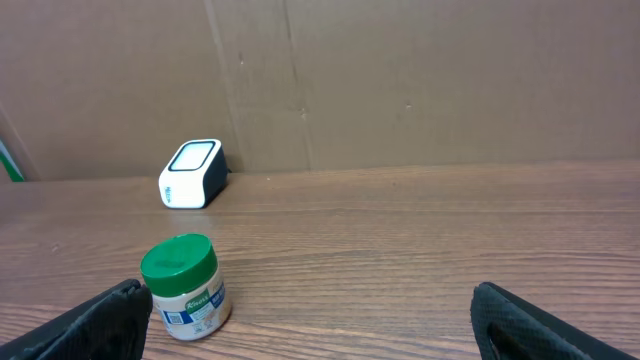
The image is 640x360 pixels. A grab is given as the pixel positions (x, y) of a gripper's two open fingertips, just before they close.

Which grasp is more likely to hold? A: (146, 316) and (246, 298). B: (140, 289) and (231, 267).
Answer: B

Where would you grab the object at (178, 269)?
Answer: [[138, 300], [228, 260]]

